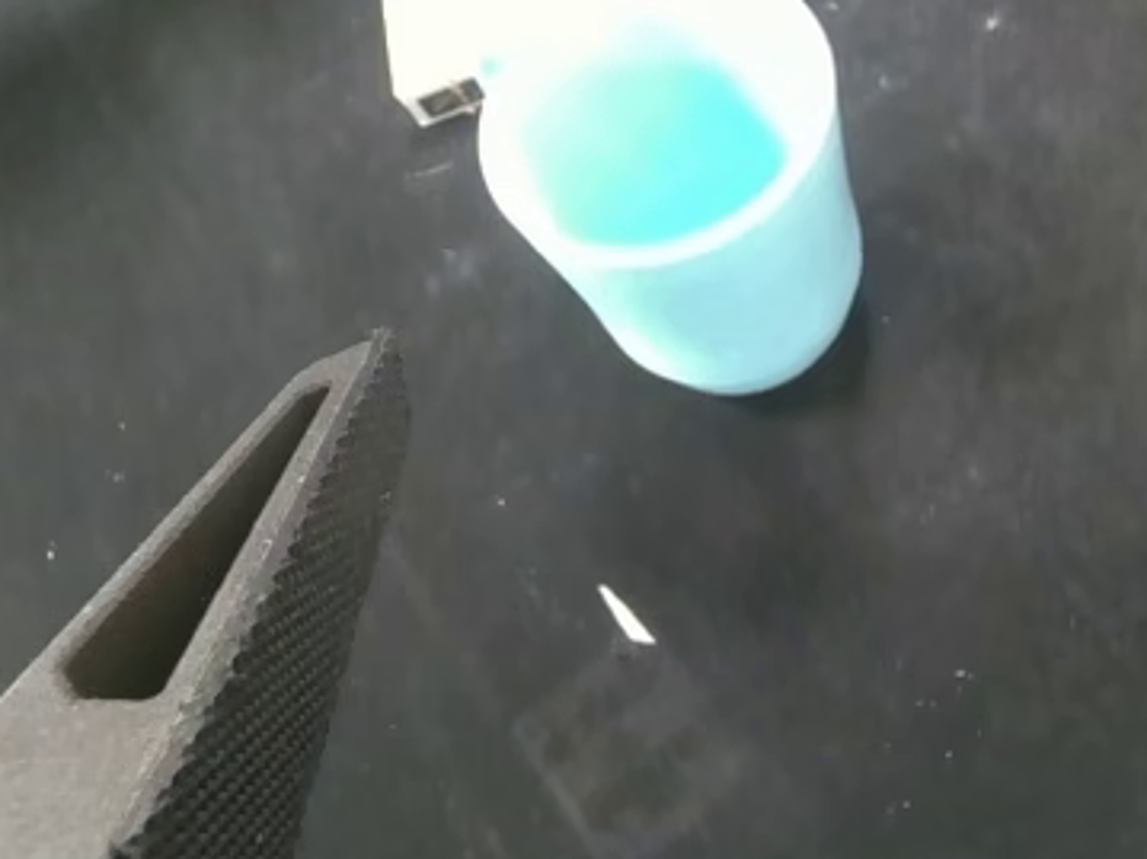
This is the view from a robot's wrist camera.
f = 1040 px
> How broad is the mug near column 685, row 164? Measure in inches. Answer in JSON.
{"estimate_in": 4.0}
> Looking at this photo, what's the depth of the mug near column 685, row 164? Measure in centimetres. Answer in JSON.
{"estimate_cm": 27.3}
